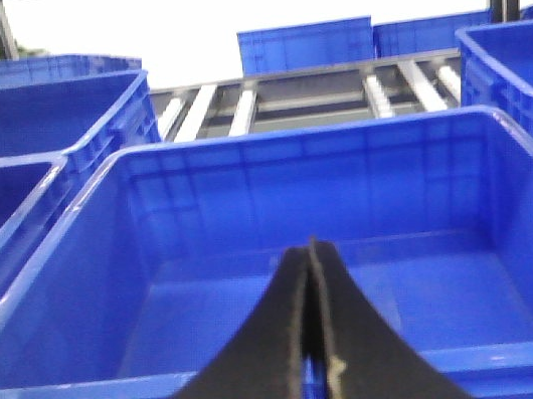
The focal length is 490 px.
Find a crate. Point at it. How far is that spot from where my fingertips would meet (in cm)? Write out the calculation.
Where the fingertips would meet: at (309, 281), depth ≈ 11.7 cm
Crate: at (281, 49), depth ≈ 146.8 cm
Forward = object depth − fingertip depth = 146.8 − 11.7 = 135.1 cm
Right of the fingertips ≈ -7.6 cm
Down from the fingertips ≈ -32.3 cm
Straight-line distance = √(forward² + right² + down²) = √(135.1² + (-7.6)² + (-32.3)²) = 139.1 cm
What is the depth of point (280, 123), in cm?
112.8
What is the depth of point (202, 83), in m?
1.171
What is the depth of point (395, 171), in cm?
55.3
